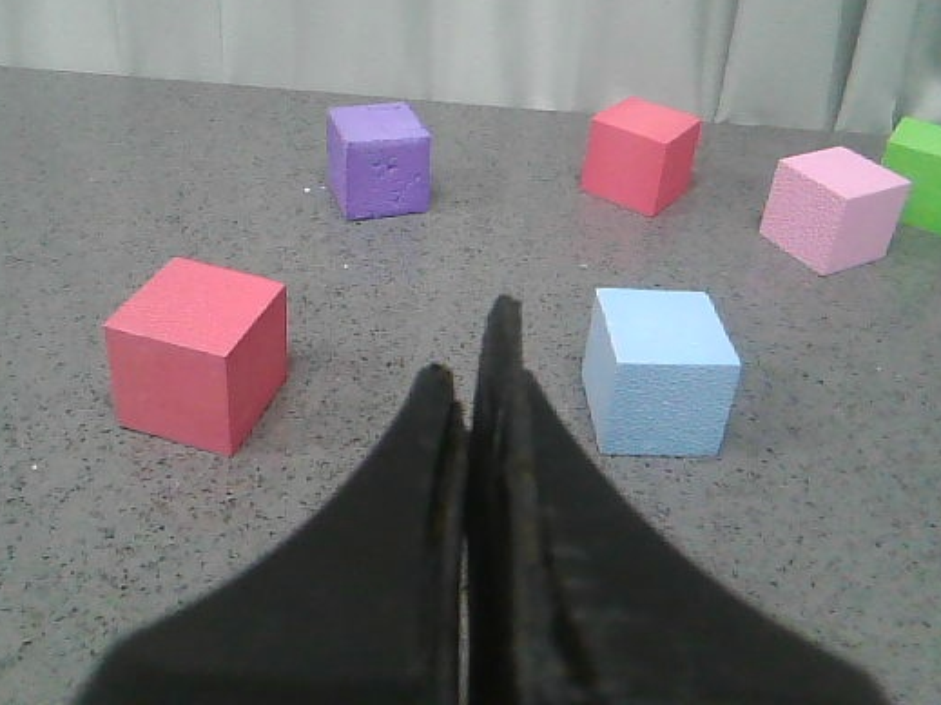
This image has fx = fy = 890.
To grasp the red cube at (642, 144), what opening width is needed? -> ~0.081 metres
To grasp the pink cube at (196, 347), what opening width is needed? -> ~0.093 metres
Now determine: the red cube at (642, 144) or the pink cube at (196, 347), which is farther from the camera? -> The red cube
